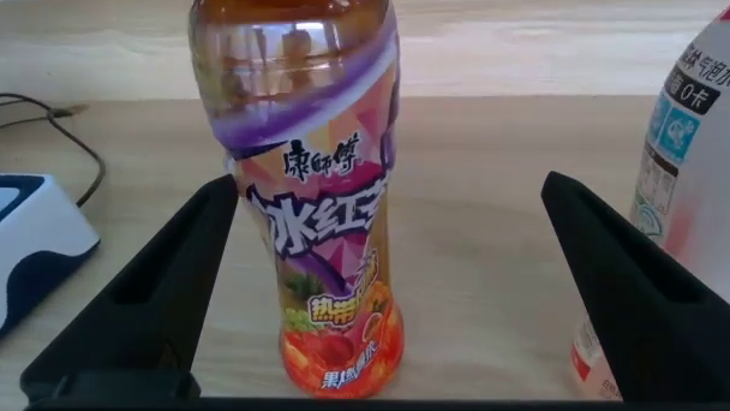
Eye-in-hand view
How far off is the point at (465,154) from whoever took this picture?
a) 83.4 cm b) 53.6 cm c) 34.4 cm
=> c
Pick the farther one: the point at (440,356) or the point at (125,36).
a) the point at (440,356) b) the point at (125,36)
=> b
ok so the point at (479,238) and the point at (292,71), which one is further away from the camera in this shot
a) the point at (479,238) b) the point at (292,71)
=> a
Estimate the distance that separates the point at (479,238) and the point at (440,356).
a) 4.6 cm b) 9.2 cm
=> b
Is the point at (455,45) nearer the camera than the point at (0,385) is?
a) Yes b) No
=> b
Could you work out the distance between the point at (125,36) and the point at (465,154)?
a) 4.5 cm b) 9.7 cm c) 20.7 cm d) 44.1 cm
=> d
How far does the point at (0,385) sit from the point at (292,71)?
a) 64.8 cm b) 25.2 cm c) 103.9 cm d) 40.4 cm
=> b
